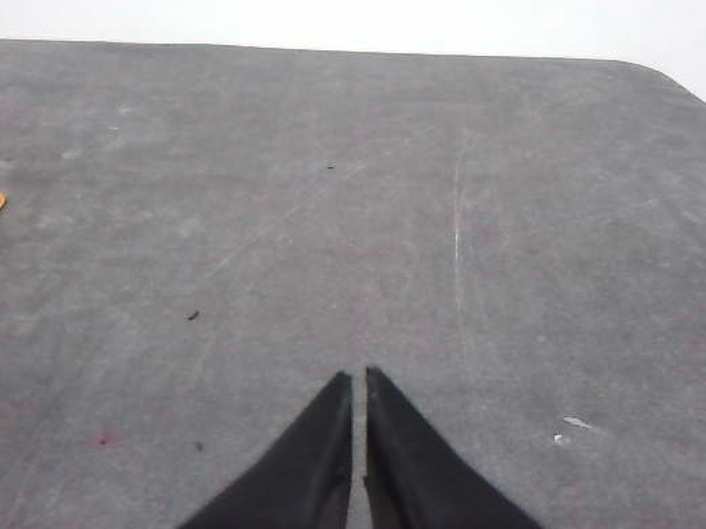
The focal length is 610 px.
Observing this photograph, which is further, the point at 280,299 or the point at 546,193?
the point at 546,193

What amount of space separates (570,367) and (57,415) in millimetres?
225

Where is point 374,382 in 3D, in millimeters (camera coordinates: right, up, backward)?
(4, -23, -122)

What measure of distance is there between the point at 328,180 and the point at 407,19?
12.37 inches

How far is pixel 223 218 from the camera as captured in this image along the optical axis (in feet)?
1.257

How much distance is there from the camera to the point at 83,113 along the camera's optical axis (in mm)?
500

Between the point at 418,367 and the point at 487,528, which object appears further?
the point at 418,367

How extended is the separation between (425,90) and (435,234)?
0.257 metres

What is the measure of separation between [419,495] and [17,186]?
1.314 ft

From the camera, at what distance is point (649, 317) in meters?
0.324

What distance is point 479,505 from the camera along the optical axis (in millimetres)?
76

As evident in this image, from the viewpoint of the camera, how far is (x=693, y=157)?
0.494 meters

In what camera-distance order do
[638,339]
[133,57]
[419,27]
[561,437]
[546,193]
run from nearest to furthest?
[561,437], [638,339], [546,193], [133,57], [419,27]

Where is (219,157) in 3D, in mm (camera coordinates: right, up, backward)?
(-98, 79, -452)

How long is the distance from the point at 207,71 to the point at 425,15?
240 millimetres

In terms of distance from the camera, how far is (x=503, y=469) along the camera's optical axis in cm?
24.3

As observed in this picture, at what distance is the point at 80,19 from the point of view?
25.37 inches

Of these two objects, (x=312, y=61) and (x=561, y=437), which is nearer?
(x=561, y=437)

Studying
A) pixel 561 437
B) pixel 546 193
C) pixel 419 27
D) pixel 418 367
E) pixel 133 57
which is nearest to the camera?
pixel 561 437

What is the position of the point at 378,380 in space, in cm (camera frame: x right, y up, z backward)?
(0.5, -2.2, -11.8)

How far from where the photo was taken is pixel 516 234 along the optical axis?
1.264 ft

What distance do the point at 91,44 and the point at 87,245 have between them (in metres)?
0.392

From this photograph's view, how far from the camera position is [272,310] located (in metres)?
0.314
